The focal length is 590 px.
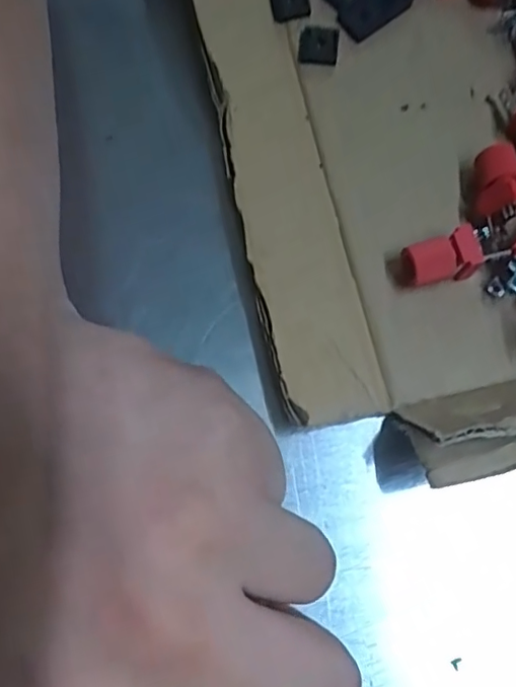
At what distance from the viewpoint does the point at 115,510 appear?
0.366 ft

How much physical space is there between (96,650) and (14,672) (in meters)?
0.018

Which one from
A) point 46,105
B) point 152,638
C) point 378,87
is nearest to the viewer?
point 152,638

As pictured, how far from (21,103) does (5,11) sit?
60 millimetres

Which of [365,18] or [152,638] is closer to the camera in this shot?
[152,638]

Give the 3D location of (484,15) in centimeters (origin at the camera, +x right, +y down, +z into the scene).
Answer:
(8.6, -12.4, 22.7)

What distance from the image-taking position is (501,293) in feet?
0.654

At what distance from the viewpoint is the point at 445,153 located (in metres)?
0.216

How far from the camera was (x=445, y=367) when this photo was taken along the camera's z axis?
0.193m

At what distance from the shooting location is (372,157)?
0.214 meters

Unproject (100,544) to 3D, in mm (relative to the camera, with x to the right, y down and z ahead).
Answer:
(-30, 38, 109)

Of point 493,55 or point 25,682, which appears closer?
point 25,682

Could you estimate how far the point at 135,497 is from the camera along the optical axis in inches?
4.44

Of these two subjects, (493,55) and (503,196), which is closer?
(503,196)

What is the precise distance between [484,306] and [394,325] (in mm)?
31

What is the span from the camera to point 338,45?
0.222 m

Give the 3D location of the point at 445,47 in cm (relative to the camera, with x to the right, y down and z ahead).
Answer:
(7.0, -11.1, 22.5)

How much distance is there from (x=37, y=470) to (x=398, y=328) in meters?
0.126

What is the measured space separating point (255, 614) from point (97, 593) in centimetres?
3.6

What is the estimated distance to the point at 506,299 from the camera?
0.198m

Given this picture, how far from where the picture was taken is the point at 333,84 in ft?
0.722

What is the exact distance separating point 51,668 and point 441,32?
0.241 meters

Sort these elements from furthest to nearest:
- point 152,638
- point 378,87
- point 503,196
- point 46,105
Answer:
point 378,87
point 503,196
point 46,105
point 152,638
